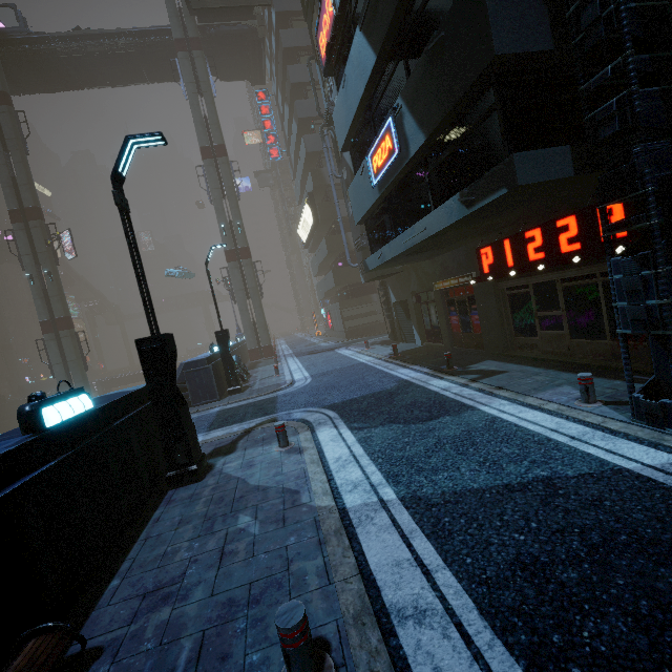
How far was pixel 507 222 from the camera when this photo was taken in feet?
28.9

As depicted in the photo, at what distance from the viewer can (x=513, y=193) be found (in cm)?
581

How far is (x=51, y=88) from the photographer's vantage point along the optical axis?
3184 centimetres

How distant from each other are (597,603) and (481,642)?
1.01 meters

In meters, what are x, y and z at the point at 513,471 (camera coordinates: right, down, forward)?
(2.50, 1.91, 4.71)

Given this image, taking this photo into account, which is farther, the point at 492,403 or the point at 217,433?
the point at 217,433

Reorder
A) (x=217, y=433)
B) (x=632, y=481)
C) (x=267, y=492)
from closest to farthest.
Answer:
(x=632, y=481) < (x=267, y=492) < (x=217, y=433)

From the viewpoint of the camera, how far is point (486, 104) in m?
6.05

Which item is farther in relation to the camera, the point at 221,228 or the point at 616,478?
the point at 221,228

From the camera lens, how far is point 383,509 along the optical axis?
14.8 feet

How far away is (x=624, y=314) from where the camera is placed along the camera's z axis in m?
5.02

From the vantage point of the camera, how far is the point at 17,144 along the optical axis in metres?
26.5

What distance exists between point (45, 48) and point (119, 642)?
4300 centimetres

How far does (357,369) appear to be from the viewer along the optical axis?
15172 millimetres

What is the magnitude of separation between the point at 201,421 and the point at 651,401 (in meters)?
11.7

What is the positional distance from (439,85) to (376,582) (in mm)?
8297

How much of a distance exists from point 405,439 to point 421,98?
7280mm

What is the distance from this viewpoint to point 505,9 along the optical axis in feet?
17.0

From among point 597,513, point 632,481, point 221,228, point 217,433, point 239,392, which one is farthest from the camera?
point 221,228

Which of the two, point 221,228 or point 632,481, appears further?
point 221,228

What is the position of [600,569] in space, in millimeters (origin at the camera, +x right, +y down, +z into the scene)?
(2338, 2068, 2975)

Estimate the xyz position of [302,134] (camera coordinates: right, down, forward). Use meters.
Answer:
(-3.20, -19.43, 32.47)

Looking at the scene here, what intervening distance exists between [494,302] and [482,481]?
7.93m
